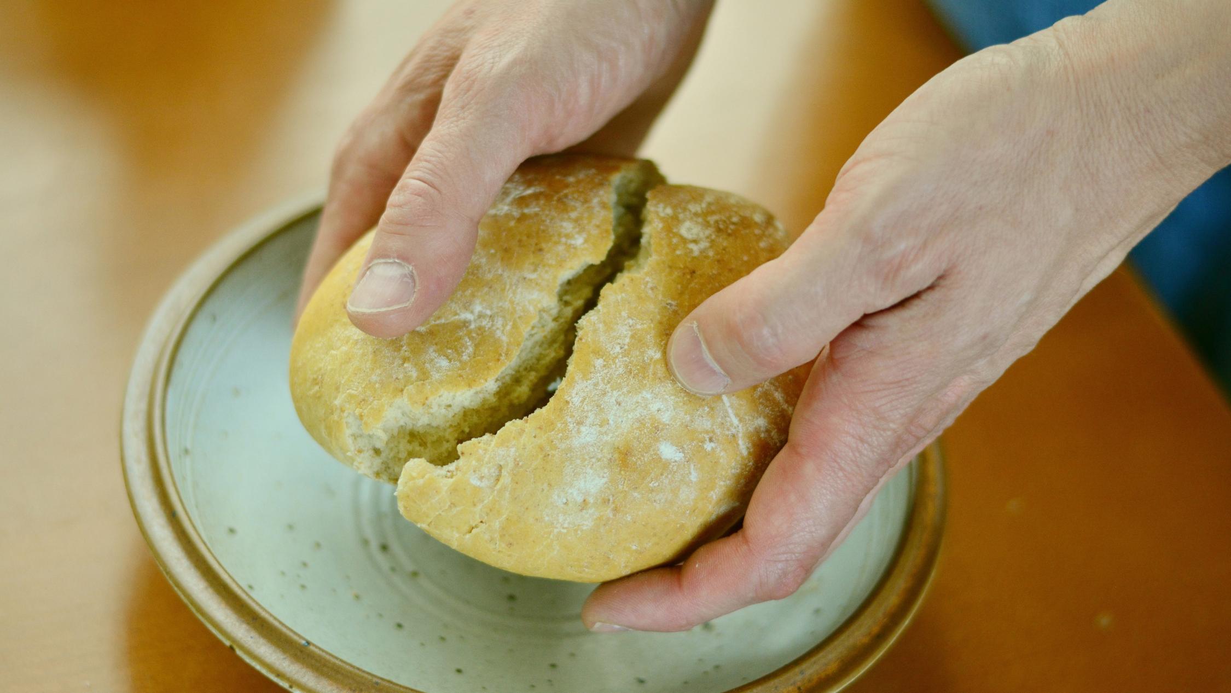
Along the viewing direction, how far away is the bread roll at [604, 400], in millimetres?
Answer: 255 mm.
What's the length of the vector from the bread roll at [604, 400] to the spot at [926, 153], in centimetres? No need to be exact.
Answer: 9 cm.
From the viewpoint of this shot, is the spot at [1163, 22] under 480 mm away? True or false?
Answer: True.
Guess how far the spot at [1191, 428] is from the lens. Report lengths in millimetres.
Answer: 366 mm.
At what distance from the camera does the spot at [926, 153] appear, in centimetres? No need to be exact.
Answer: 23 cm.
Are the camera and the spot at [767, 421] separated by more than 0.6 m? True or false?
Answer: False.
